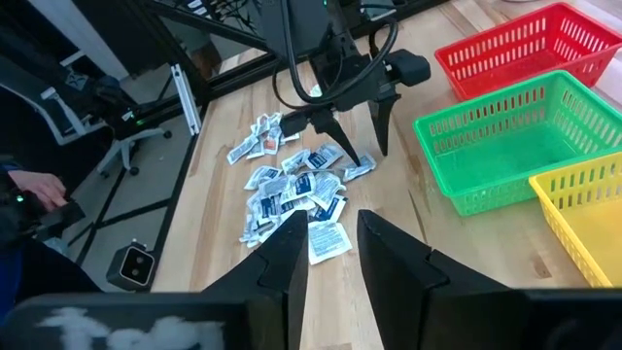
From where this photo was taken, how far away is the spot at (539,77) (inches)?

About 12.3 inches from the camera.

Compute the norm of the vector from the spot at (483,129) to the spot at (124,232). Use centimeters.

Roughly 214.4 centimeters in a straight line.

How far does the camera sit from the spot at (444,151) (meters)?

Maybe 0.366 meters.

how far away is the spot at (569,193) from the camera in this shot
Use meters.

Looks like 0.265 meters.

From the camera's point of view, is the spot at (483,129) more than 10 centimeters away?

yes

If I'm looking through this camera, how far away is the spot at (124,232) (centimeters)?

Maybe 197.3 centimeters.

